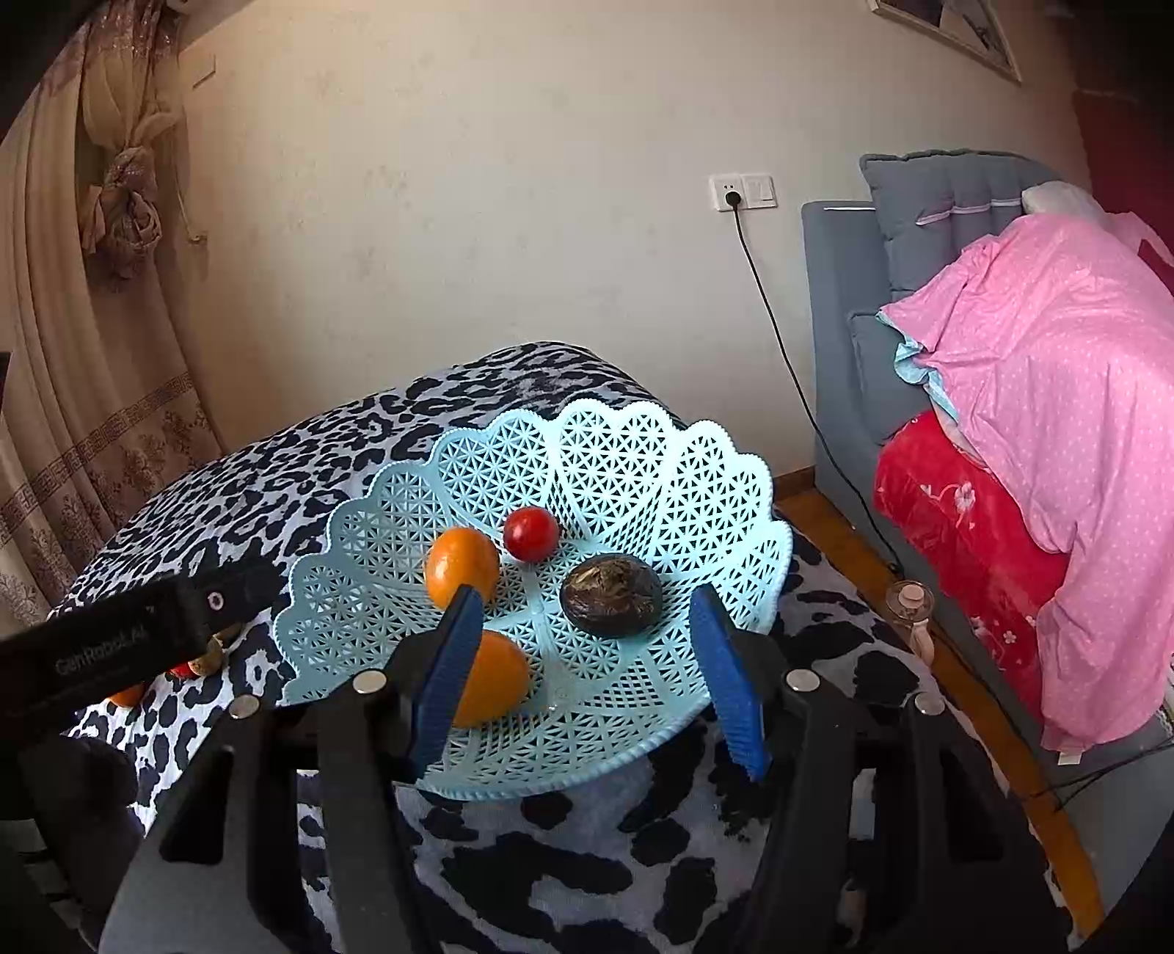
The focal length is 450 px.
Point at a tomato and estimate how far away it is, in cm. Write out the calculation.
Location: (532, 531)
Edges: (502, 534), (558, 534)
Apparent span = 558 - 502 = 56 px
True span ≈ 2.9 cm
Distance from the camera = focal length · true span / apparent span = 450 · 2.9 / 56 = 23.3 cm
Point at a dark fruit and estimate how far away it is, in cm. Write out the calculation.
Location: (613, 594)
Edges: (560, 595), (662, 595)
Apparent span = 662 - 560 = 102 px
True span ≈ 4.2 cm
Distance from the camera = focal length · true span / apparent span = 450 · 4.2 / 102 = 18.5 cm
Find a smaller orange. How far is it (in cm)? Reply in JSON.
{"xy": [495, 687], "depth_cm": 15.0}
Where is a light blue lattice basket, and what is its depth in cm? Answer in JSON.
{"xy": [625, 481], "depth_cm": 24.4}
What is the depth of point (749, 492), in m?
0.178
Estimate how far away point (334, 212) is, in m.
0.803
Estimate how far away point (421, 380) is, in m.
0.540
